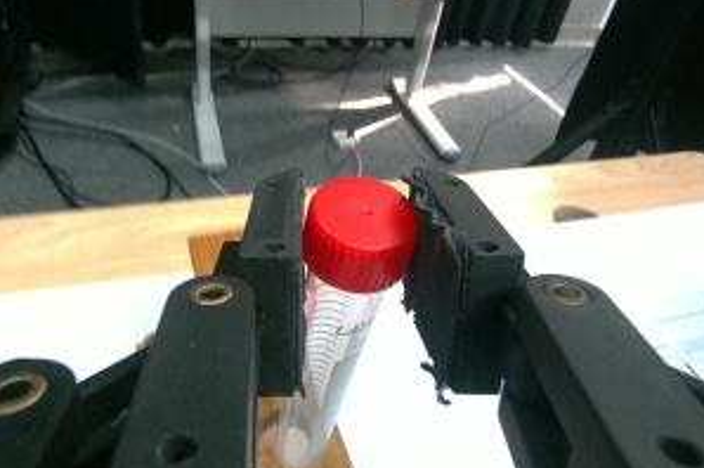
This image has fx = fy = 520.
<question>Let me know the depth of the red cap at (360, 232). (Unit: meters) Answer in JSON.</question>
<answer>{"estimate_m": 0.085}</answer>
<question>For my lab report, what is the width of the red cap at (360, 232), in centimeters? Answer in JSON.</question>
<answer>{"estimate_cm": 1.8}</answer>
